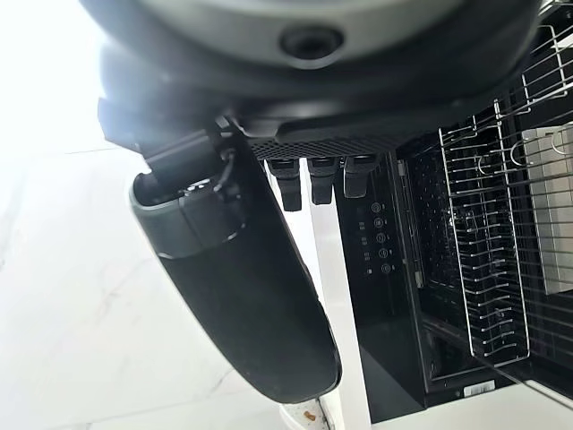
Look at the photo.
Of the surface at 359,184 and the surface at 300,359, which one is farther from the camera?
The surface at 359,184.

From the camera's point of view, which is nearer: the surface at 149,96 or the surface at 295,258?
The surface at 149,96.

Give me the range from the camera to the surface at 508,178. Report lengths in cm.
47.3cm.

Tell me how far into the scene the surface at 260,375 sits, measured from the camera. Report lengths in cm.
8.1cm.

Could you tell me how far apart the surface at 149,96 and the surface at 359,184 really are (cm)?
13.8cm.

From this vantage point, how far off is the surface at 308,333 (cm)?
7.5cm.

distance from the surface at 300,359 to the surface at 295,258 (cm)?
3.0cm.

